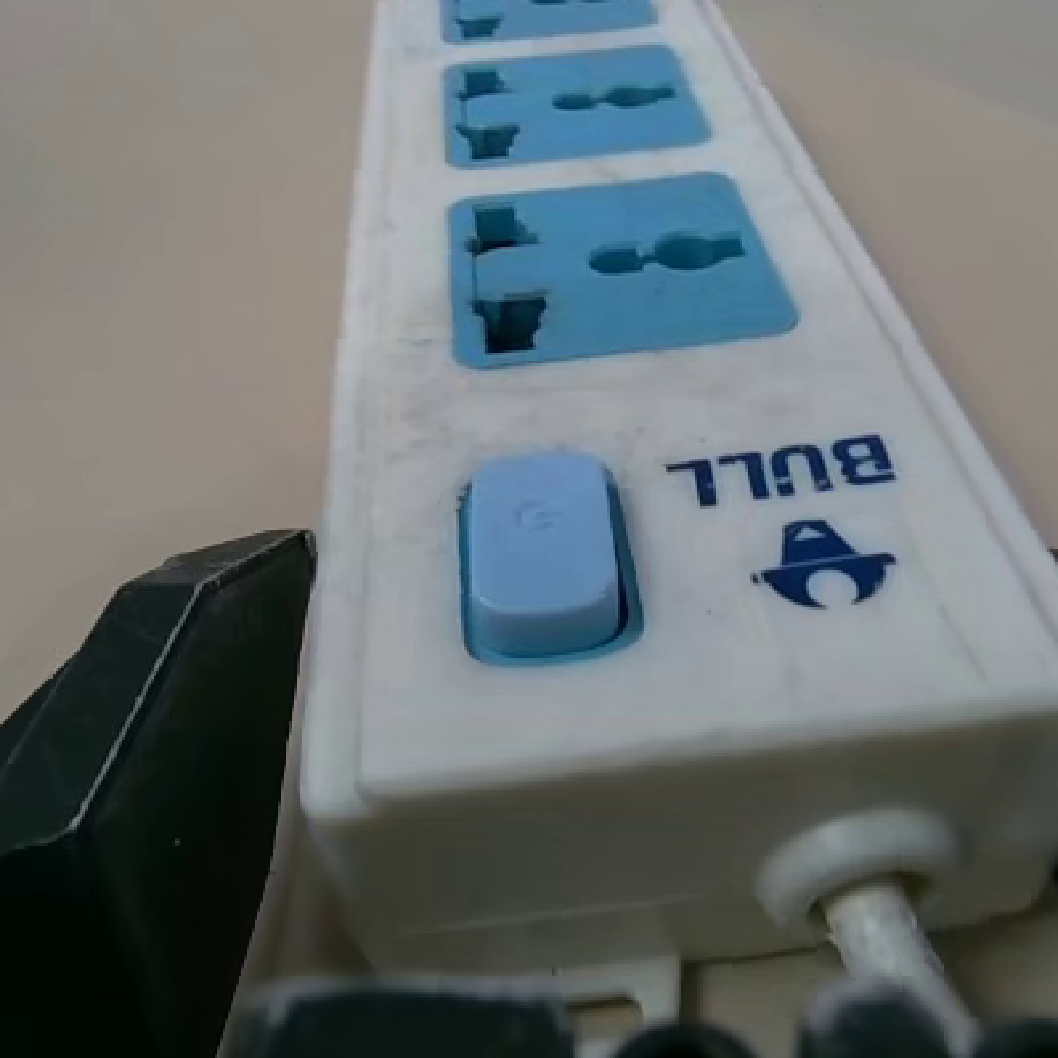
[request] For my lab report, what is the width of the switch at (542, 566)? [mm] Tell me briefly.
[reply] Edge to edge, the switch at (542, 566) spans 11 mm.
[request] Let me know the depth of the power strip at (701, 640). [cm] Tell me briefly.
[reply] The estimated depth of the power strip at (701, 640) from the camera is 7.3 cm.
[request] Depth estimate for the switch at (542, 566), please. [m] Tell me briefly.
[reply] From the viewpoint of this photo, the switch at (542, 566) is 0.073 m away.
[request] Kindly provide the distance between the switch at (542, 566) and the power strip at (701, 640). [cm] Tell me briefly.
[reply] The 3D distance between the switch at (542, 566) and the power strip at (701, 640) comes to 1.2 cm.
